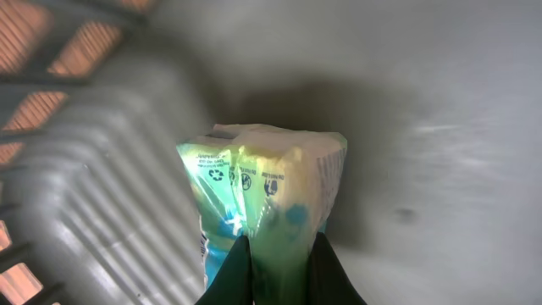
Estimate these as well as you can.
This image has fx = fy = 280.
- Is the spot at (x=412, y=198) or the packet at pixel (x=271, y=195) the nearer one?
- The packet at pixel (x=271, y=195).
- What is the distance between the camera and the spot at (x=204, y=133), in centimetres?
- About 11.7 centimetres.
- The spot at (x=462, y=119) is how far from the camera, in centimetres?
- About 9.2 centimetres.
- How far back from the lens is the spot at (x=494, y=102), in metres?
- About 0.088 metres.
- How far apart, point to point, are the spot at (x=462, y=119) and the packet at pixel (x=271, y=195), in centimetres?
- About 7.2 centimetres.
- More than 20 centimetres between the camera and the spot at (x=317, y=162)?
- No.
